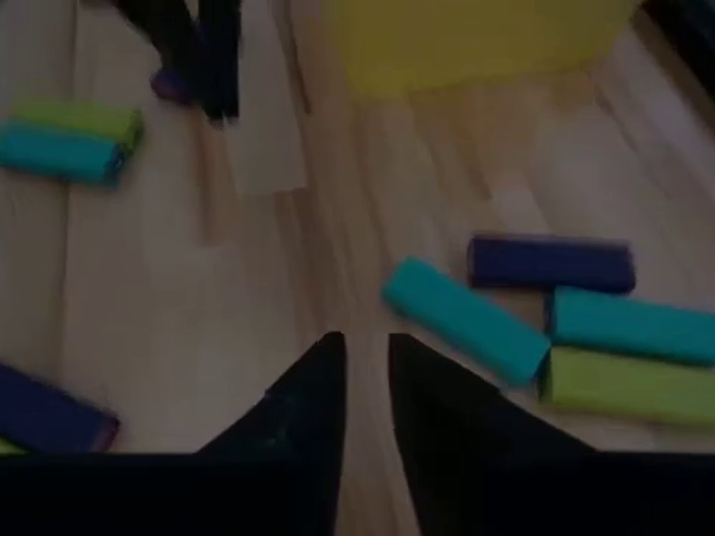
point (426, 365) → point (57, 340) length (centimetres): 20.9
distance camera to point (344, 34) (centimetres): 27.9
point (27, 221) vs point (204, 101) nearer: point (204, 101)
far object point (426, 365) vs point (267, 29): point (267, 29)
